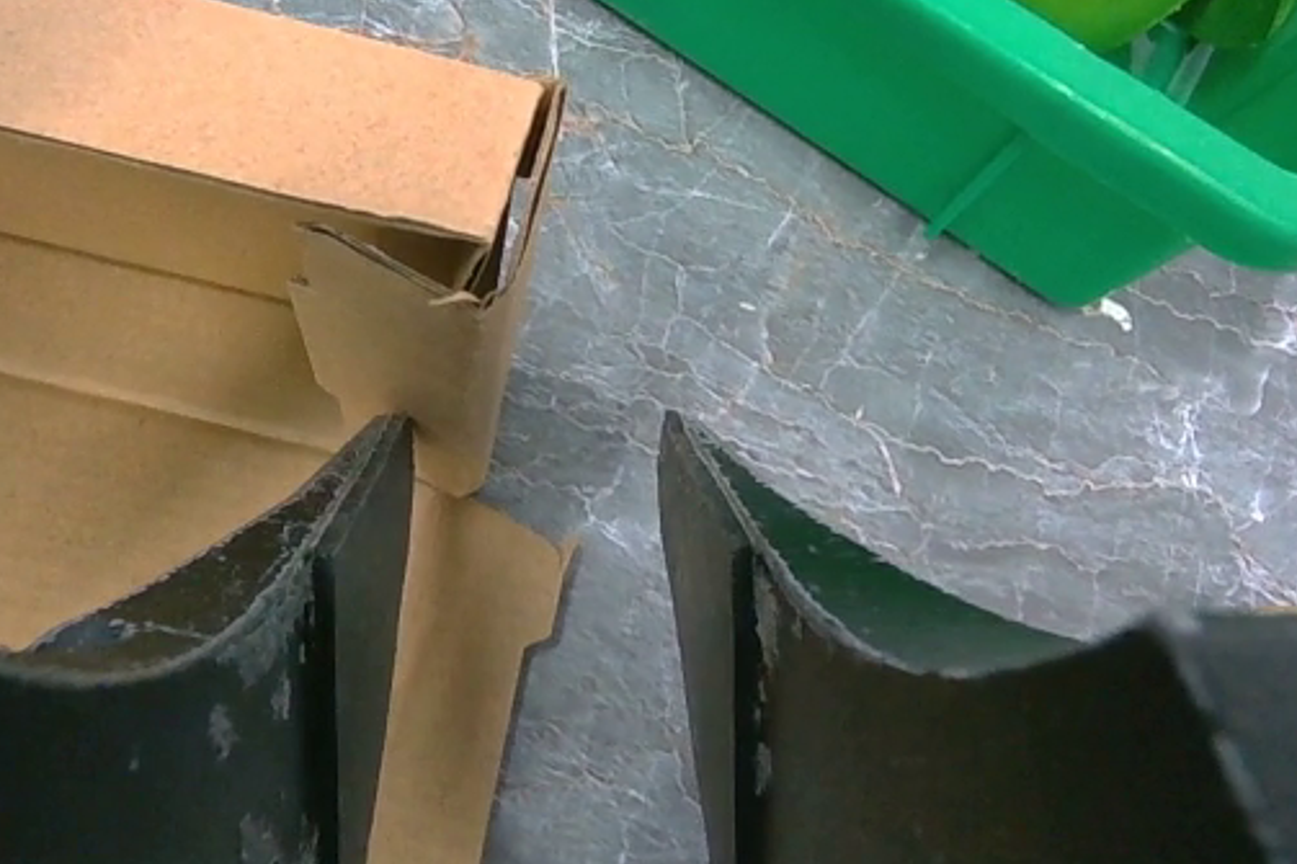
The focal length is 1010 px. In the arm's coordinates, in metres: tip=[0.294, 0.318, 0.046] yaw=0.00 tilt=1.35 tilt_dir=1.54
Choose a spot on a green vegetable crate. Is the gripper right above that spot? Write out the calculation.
Green vegetable crate: pixel (1076, 163)
Where the gripper would land: (508, 504)
Error right in the image ≈ 0.085 m
Error up in the image ≈ 0.042 m
Image right, in the arm's axes = (cos(yaw), sin(yaw)) = (cos(0.00), sin(0.00)) = (1.000, 0.000)
Image up, in the arm's axes = (-sin(yaw), cos(yaw)) = (0.000, 1.000)
Move = error right * image right + error up * image up = 0.085 * (1.000, 0.000) + 0.042 * (0.000, 1.000) = (0.085, 0.042) m
Goal = tip + move = (0.294, 0.318) + (0.085, 0.042) = (0.379, 0.360) m
Distance to move = sqrt(0.085^2 + 0.042^2) = 0.095 m
Lined up (within 0.02 m)? 0.095 >= 0.02, so no
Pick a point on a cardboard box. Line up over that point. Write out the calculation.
Cardboard box: pixel (101, 246)
Where the gripper would land: (508, 504)
Error right in the image ≈ -0.073 m
Error up in the image ≈ 0.041 m
Image right, in the arm's axes = (cos(yaw), sin(yaw)) = (cos(0.00), sin(0.00)) = (1.000, 0.000)
Image up, in the arm's axes = (-sin(yaw), cos(yaw)) = (0.000, 1.000)
Move = error right * image right + error up * image up = -0.073 * (1.000, 0.000) + 0.041 * (0.000, 1.000) = (-0.073, 0.041) m
Goal = tip + move = (0.294, 0.318) + (-0.073, 0.041) = (0.221, 0.359) m
Distance to move = sqrt((-0.073)^2 + 0.041^2) = 0.084 m
Lined up already (within 0.02 m)? 0.084 >= 0.02, so no
